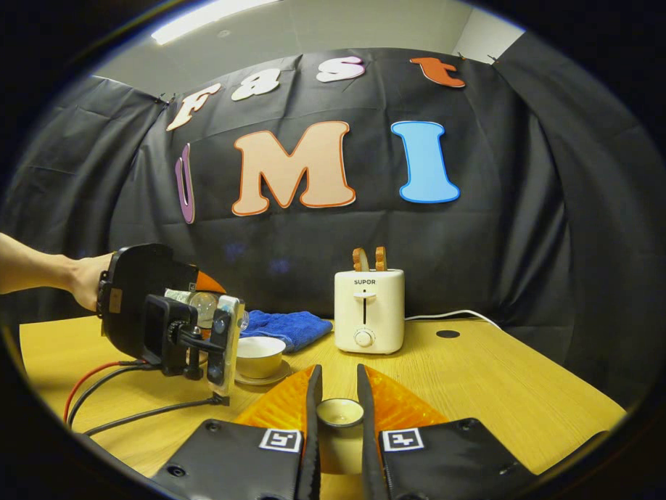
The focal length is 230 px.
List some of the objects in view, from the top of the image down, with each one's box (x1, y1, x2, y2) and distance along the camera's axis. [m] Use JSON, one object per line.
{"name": "blue letter I", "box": [391, 121, 460, 203], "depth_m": 0.564}
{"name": "orange letter M", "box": [232, 121, 355, 216], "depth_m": 0.604}
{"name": "white toaster", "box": [334, 269, 405, 354], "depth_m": 0.396}
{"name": "blue towel", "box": [240, 310, 332, 353], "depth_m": 0.449}
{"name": "white bowl", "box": [236, 337, 286, 379], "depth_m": 0.269}
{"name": "white bowl", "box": [316, 398, 364, 428], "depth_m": 0.098}

